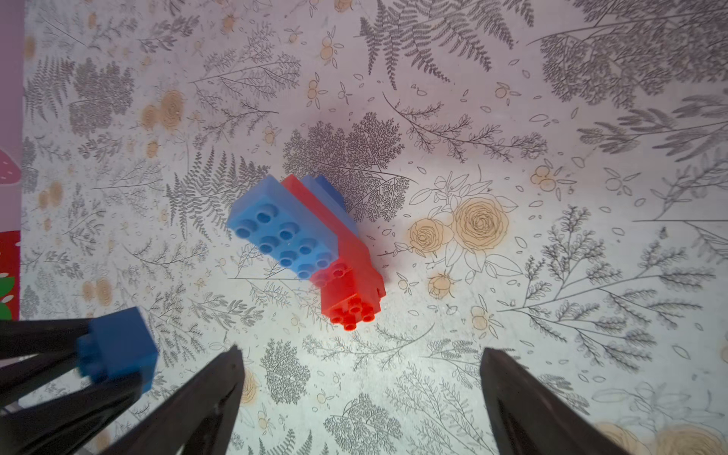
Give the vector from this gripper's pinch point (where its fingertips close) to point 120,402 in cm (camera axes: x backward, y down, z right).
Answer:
(-2.2, 2.6, -11.4)

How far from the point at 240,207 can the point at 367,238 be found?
0.12 metres

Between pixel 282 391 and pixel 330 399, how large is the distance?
5.4cm

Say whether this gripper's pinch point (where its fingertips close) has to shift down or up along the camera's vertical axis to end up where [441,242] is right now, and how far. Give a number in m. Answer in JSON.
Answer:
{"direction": "up", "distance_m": 0.037}

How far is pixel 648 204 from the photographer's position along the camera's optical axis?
16.2 centimetres

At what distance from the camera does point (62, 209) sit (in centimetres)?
39.3

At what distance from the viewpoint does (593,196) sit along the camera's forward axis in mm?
171

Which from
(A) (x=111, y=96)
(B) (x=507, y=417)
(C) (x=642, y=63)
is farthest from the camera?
(A) (x=111, y=96)

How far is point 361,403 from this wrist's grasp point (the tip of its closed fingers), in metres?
0.17

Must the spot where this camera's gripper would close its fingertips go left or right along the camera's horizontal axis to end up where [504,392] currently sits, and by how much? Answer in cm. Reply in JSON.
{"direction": "right", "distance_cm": 4.3}

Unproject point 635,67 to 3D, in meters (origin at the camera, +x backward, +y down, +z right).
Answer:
(-0.163, -0.093, 0.177)

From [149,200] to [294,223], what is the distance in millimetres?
292

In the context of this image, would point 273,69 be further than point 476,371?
Yes

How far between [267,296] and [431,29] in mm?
270

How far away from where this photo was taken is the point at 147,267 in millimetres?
328

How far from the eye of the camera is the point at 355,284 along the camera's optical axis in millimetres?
171

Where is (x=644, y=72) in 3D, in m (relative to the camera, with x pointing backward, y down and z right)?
(-0.161, -0.089, 0.181)

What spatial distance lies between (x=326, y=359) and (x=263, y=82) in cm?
26.4

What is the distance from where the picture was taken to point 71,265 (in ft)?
1.27

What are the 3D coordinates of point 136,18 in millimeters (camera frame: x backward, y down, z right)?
(-327, -245, -286)

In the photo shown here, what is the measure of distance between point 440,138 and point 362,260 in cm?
10.9

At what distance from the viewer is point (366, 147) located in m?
0.22

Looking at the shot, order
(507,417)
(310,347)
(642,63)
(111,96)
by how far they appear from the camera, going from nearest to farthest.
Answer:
(507,417) → (642,63) → (310,347) → (111,96)

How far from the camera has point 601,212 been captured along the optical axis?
17.0 cm

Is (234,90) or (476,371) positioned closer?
(476,371)

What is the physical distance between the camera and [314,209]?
0.556 ft

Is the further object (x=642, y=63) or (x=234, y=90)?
(x=234, y=90)
